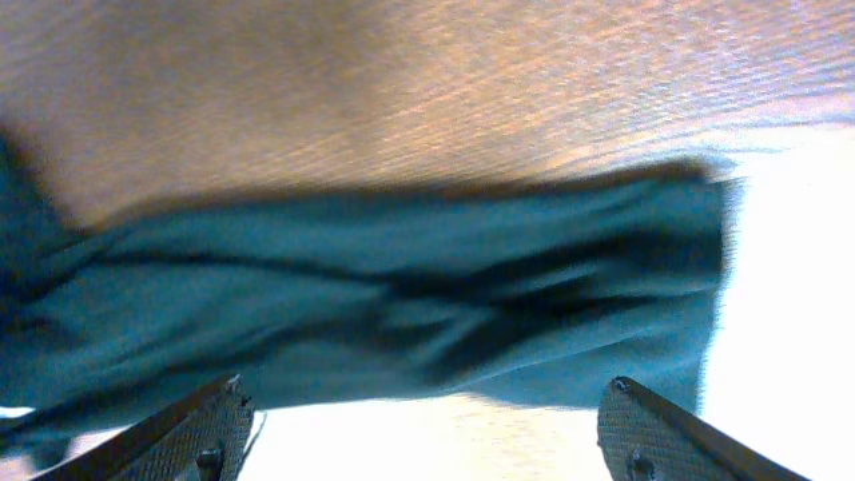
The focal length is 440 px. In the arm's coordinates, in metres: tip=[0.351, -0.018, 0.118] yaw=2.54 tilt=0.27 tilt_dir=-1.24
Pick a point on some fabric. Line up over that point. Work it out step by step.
Fabric: at (352, 298)
Going straight down, the gripper lands at: (482, 244)
Offset right in the picture ≈ -0.070 m
Offset up in the picture ≈ -0.035 m
Picture right, in the arm's axes = (cos(yaw), sin(yaw)) = (cos(2.54), sin(2.54)) = (-0.824, 0.566)
Picture up, in the arm's axes = (-sin(yaw), cos(yaw)) = (-0.566, -0.824)
Move = offset right × picture right + offset up × picture up = -0.070 × (-0.824, 0.566) + (-0.035) × (-0.566, -0.824) = (0.077, -0.011) m
Target = tip + move = (0.351, -0.018) + (0.077, -0.011) = (0.428, -0.029) m
Distance to move = √(0.077² + (-0.011)²) = 0.078 m
Lined up before moving (within 0.02 m)? 0.078 ≥ 0.02, so no
